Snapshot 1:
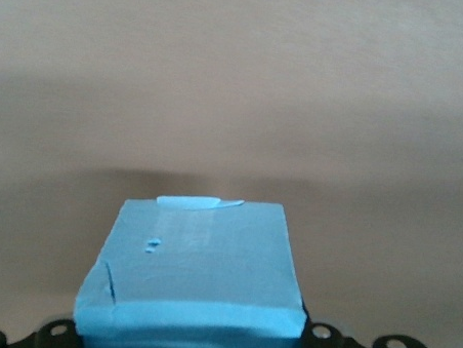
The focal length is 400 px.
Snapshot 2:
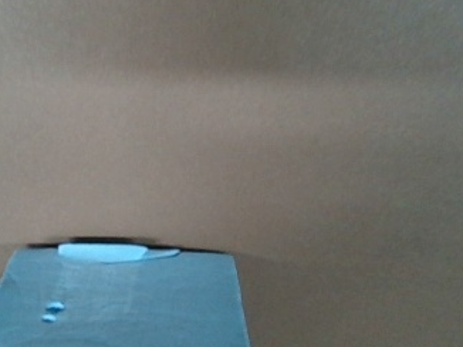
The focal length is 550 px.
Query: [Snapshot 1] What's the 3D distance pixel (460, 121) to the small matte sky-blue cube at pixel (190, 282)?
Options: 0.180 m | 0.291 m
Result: 0.180 m
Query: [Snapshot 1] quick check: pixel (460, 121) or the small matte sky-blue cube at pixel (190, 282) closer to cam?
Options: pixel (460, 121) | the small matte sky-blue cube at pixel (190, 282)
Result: the small matte sky-blue cube at pixel (190, 282)
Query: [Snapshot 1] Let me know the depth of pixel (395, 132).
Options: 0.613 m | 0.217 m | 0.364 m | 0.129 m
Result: 0.217 m
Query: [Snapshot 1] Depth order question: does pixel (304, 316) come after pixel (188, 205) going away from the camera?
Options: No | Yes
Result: No
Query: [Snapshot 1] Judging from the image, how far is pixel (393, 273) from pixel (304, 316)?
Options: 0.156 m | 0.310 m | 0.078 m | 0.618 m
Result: 0.156 m
